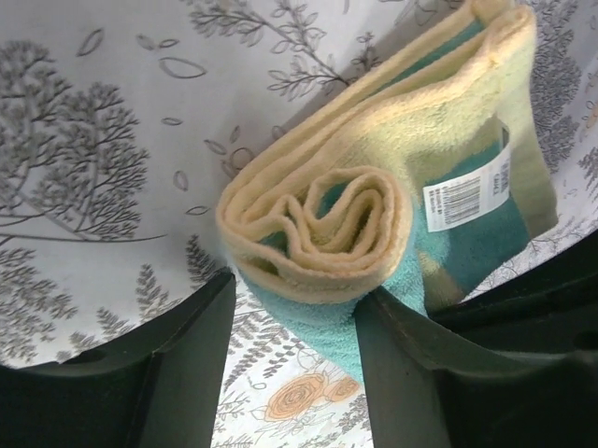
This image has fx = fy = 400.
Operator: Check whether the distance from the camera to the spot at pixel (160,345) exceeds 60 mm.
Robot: Yes
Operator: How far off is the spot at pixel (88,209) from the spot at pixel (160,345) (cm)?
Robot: 5.0
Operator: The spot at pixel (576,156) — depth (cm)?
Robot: 23.0
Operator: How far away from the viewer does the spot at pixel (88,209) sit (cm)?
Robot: 10.9
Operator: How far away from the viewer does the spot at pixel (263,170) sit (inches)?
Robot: 4.8
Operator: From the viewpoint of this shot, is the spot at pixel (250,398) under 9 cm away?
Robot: No
